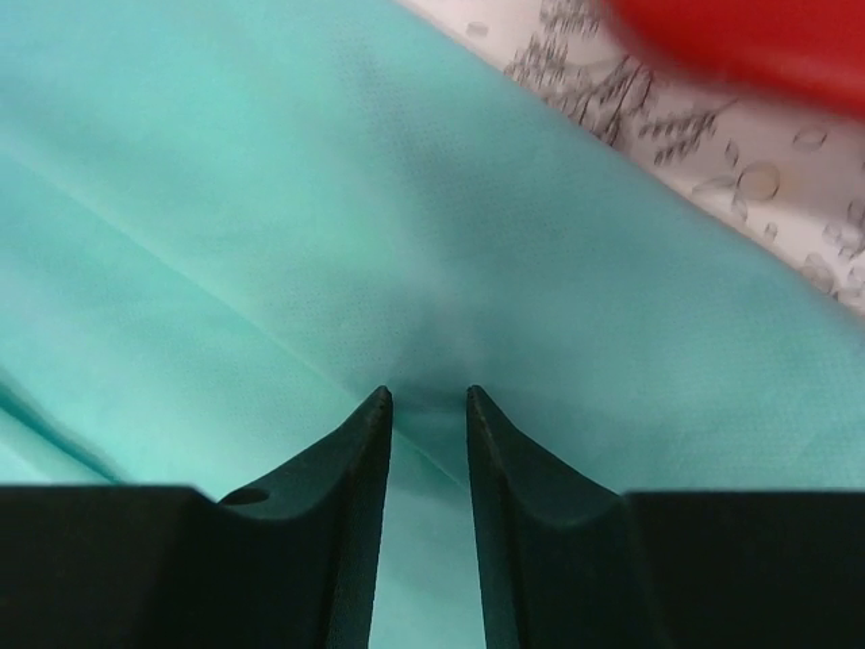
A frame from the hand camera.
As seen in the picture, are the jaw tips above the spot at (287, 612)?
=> Yes.
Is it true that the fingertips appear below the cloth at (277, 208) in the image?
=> Yes.
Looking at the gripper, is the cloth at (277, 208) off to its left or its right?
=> Hmm, left.
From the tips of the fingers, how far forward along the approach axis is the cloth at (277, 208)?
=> Approximately 4.1 cm.
